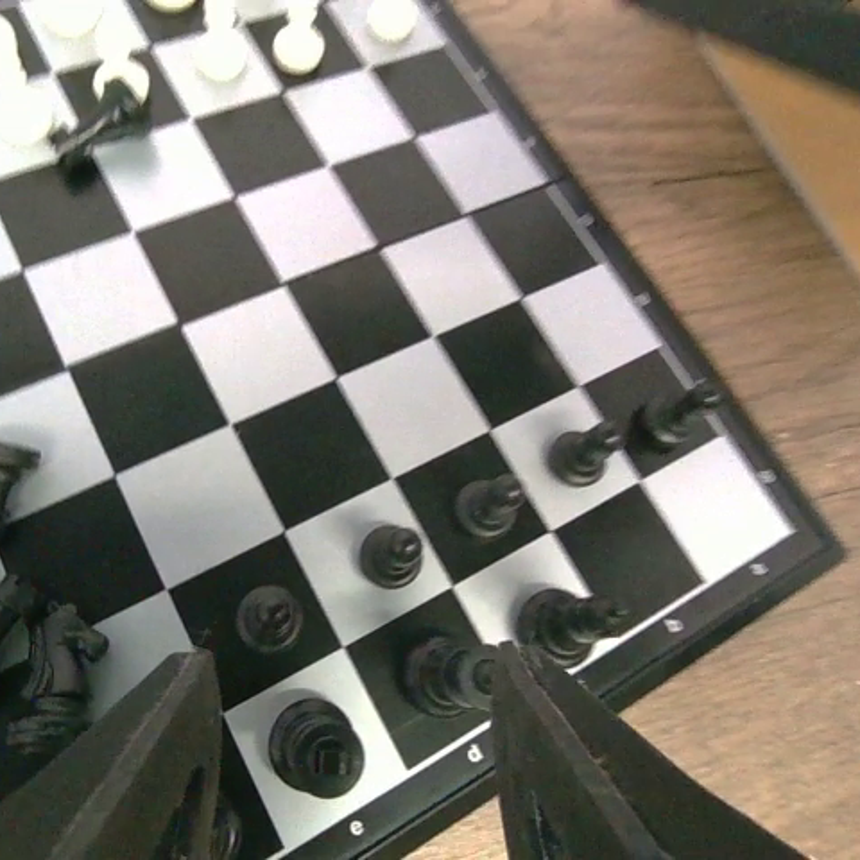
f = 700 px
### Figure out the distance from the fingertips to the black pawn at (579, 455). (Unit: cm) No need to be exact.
Approximately 11 centimetres

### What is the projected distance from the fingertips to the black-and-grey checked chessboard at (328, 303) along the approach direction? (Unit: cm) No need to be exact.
Approximately 13 centimetres

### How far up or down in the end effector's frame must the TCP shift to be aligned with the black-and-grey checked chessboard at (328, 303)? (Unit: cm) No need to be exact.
Up: 2 centimetres

